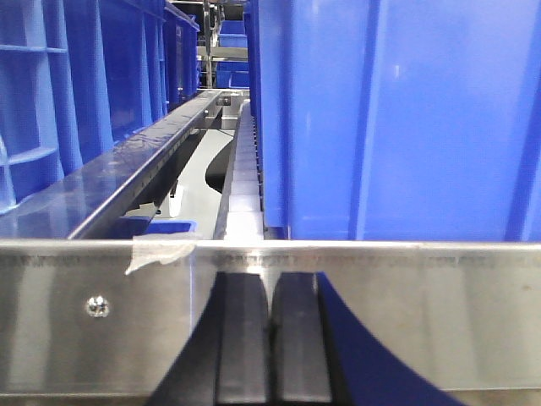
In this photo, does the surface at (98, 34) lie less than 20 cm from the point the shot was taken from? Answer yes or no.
no
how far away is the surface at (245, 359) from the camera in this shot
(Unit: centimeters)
7.7
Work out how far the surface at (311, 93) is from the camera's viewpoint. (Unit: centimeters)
18.4
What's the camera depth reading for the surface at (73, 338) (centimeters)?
17.8
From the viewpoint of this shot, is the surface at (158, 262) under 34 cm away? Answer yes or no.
yes
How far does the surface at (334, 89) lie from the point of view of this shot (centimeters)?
18.0
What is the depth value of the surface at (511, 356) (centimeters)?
18.9
